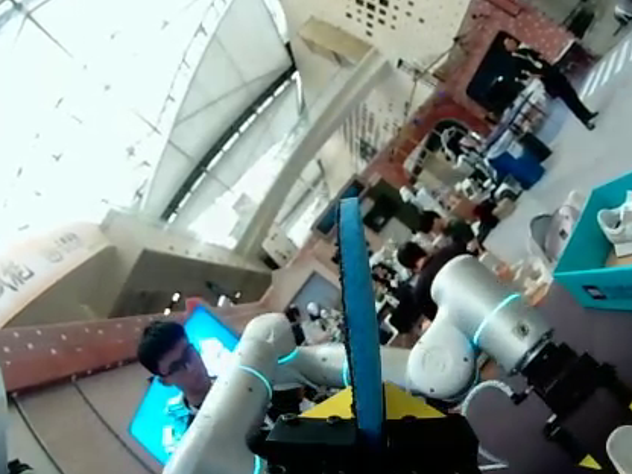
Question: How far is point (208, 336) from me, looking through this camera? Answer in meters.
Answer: 1.48 m

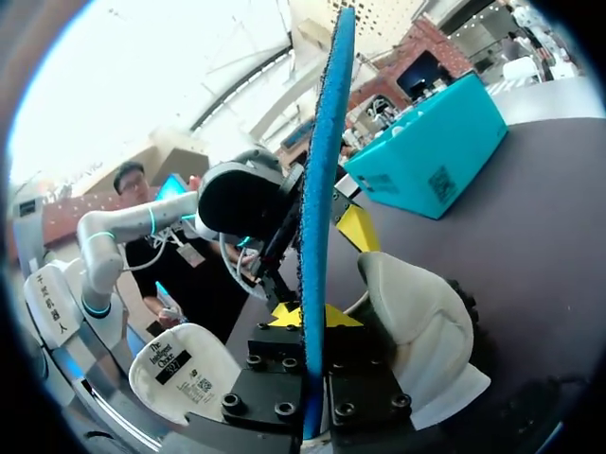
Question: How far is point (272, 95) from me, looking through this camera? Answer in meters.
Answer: 5.87 m

